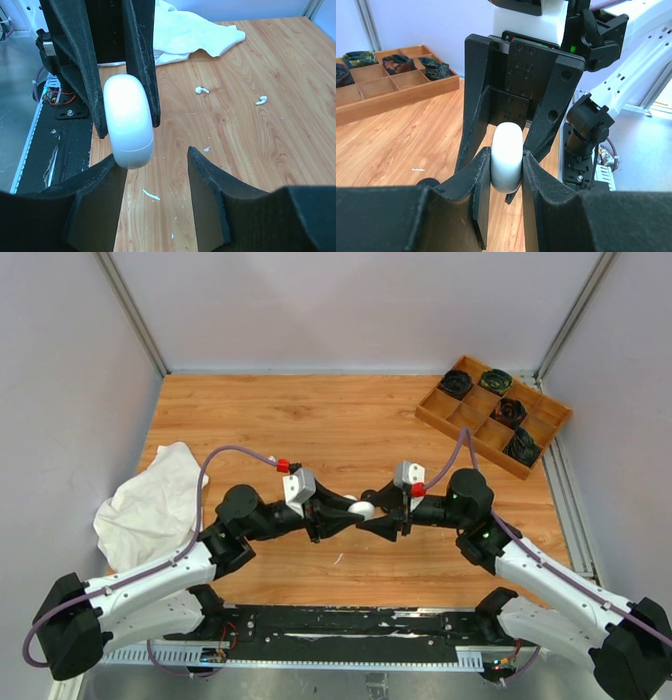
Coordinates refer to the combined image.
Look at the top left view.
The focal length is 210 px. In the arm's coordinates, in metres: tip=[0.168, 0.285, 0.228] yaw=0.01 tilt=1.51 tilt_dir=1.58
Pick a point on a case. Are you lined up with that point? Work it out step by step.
Case: pixel (128, 121)
Going straight down, the gripper lands at: (157, 151)
Error right in the picture ≈ -0.011 m
Error up in the picture ≈ -0.021 m (measured parallel to the ground, though from here the point appears above the landing spot)
Picture right, in the arm's axes = (cos(yaw), sin(yaw)) = (cos(0.01), sin(0.01)) = (1.000, 0.010)
Picture up, in the arm's axes = (-sin(yaw), cos(yaw)) = (-0.010, 1.000)
Move = error right × picture right + error up × picture up = -0.011 × (1.000, 0.010) + (-0.021) × (-0.010, 1.000) = (-0.011, -0.021) m
Target = tip + move = (0.168, 0.285) + (-0.011, -0.021) = (0.157, 0.264) m
Length of the move = √((-0.011)² + (-0.021)²) = 0.024 m
Lined up (within 0.02 m)? 0.024 ≥ 0.02, so no
